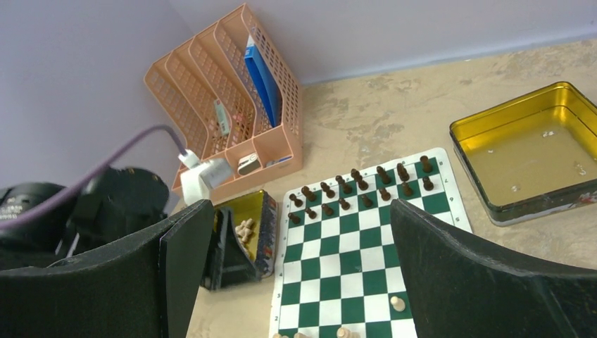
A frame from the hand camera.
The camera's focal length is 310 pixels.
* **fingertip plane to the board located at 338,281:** 3.5 inches
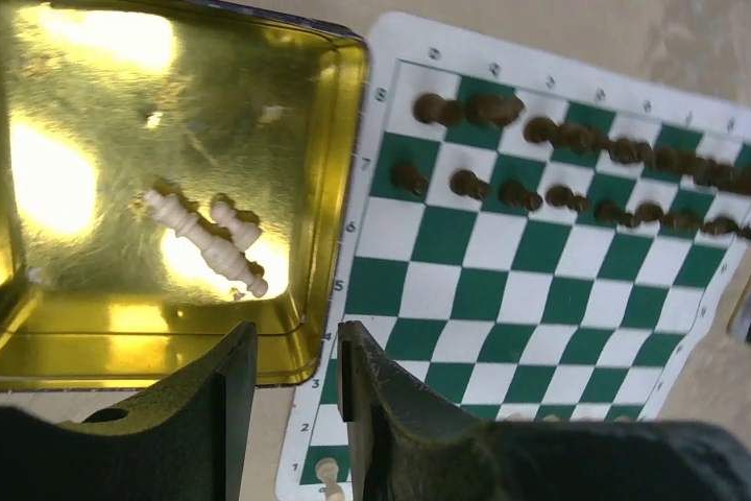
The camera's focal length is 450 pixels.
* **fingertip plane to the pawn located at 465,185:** 4.7 inches
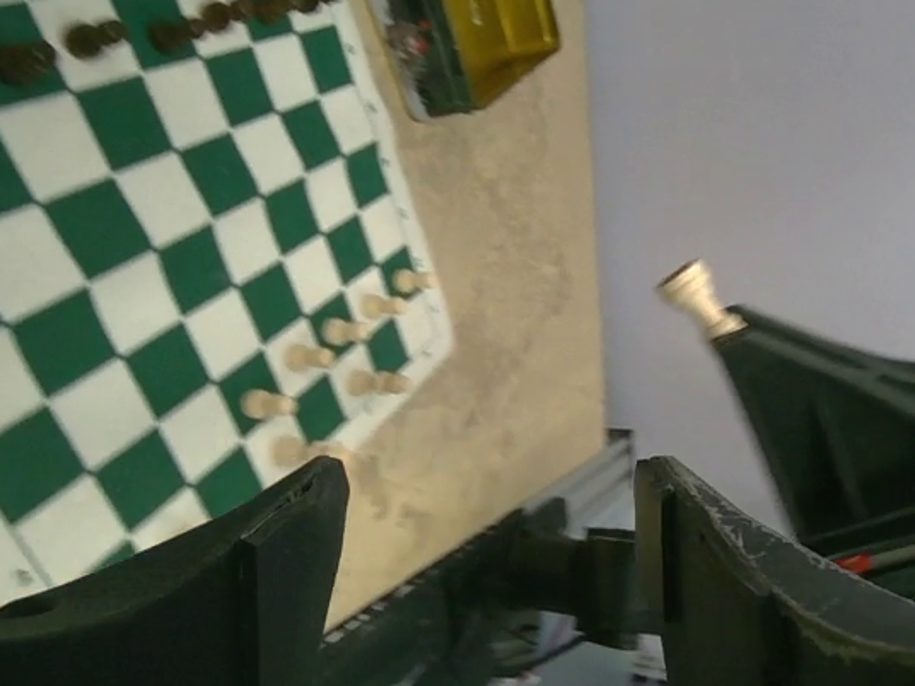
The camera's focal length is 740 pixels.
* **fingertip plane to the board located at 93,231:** 6.8 inches
